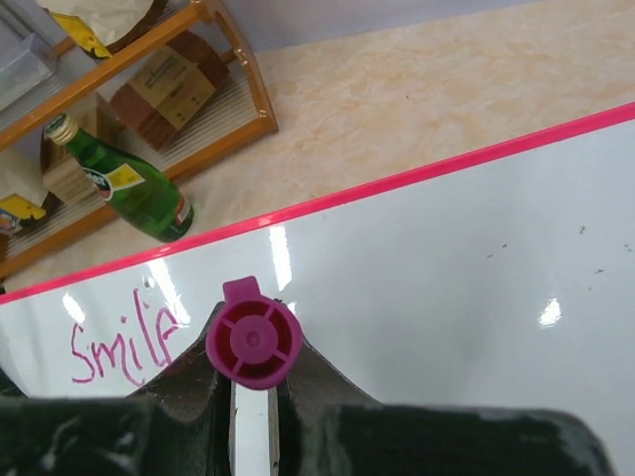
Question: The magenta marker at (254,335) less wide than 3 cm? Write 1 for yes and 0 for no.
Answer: 1

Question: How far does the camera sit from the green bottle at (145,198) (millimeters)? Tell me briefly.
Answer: The green bottle at (145,198) is at a depth of 486 mm.

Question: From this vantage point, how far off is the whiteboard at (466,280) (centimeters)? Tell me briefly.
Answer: The whiteboard at (466,280) is at a depth of 18.4 cm.

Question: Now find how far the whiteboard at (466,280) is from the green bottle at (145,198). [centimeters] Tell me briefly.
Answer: As the crow flies, the green bottle at (145,198) to the whiteboard at (466,280) is 37.7 cm.

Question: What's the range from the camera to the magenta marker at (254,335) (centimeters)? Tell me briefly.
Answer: The camera is separated from the magenta marker at (254,335) by 7.9 cm.

